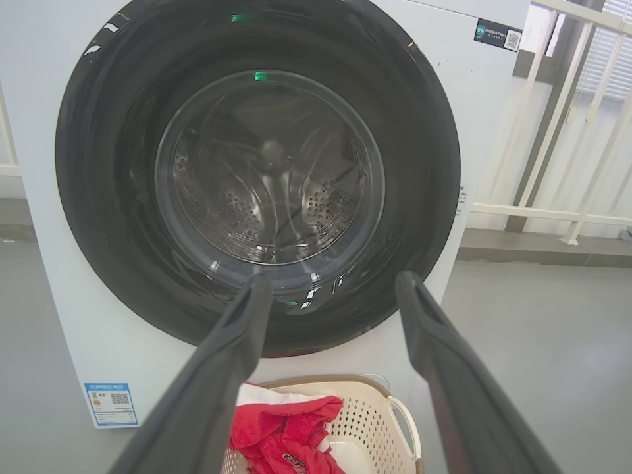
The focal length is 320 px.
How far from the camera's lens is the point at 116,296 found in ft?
1.488

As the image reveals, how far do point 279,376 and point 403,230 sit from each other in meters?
0.328

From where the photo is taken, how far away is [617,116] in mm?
1293

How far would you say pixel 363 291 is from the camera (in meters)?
0.464

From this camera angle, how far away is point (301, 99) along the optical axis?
38.0 centimetres

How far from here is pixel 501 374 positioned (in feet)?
2.584

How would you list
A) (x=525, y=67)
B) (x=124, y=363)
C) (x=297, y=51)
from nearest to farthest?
(x=297, y=51)
(x=124, y=363)
(x=525, y=67)

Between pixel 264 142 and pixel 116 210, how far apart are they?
0.194 meters

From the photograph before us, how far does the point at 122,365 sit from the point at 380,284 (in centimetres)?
41.5

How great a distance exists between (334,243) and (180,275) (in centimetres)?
21.9

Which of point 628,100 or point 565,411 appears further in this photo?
point 628,100

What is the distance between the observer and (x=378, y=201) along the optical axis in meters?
0.441

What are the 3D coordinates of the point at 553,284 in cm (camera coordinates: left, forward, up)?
(-98.0, 125.6, -19.8)

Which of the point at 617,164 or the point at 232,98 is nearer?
the point at 232,98

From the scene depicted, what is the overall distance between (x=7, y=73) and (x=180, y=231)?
0.244 metres

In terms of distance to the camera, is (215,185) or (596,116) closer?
(215,185)

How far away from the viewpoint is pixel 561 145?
4.522 ft

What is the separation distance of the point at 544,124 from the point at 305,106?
147.4 centimetres

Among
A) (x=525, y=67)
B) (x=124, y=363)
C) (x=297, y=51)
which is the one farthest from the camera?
(x=525, y=67)

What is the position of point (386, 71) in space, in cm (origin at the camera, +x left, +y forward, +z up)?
(-7.8, 34.6, 18.4)

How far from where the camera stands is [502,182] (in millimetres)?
1478

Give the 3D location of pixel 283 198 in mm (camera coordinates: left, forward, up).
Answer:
(46, 464, 55)

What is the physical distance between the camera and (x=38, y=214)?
0.395 m
